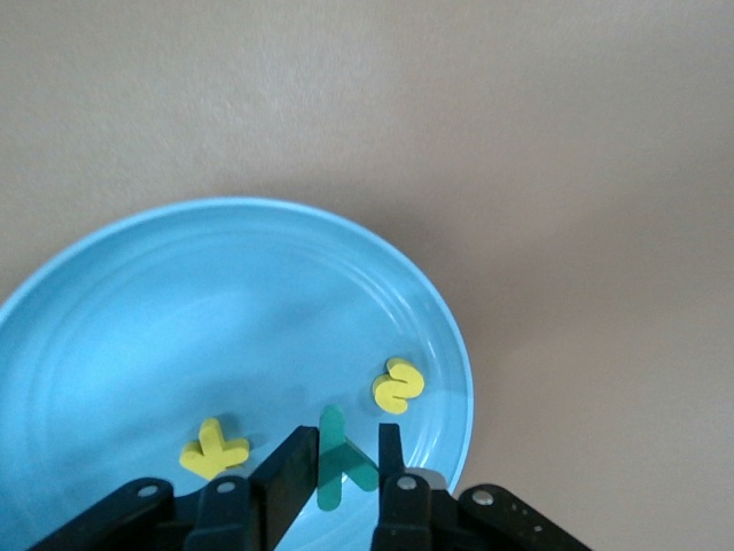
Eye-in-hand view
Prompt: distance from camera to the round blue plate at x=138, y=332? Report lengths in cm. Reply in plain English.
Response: Somewhere near 17.6 cm.

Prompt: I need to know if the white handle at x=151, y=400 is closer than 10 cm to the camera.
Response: I'd need a view that shows the white handle, and this one doesn't.

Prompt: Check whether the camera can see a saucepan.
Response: Nope.

